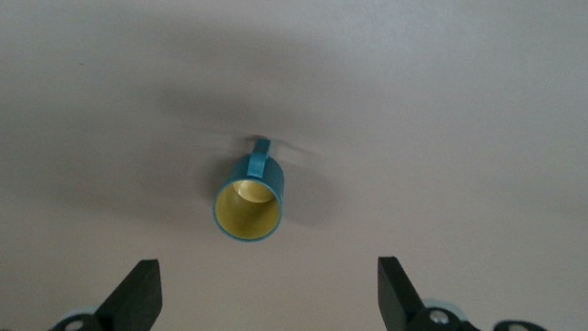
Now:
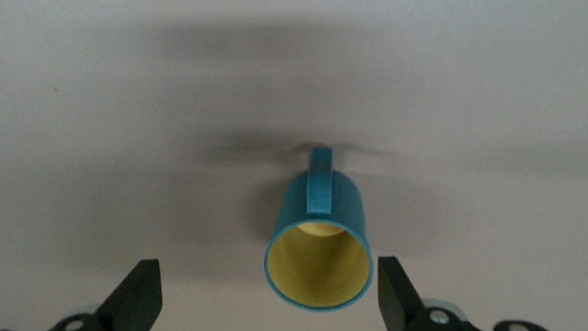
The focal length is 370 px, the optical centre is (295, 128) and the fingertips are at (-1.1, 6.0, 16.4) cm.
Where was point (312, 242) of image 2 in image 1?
[243, 202]
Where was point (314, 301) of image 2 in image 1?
[240, 235]
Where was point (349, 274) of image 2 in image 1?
[263, 221]
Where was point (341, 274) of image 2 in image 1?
[258, 222]
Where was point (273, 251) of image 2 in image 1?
[220, 198]
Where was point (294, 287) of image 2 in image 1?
[228, 224]
